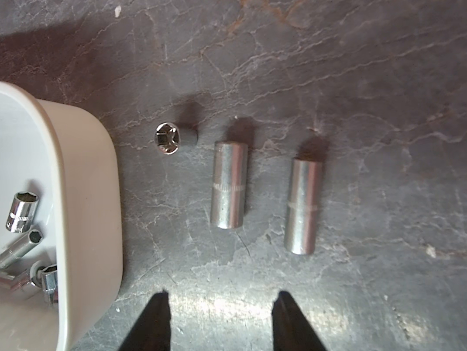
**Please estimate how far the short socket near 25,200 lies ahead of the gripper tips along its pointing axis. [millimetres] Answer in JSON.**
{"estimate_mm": 127}

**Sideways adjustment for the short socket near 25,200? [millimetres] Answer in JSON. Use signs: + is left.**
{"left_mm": 153}

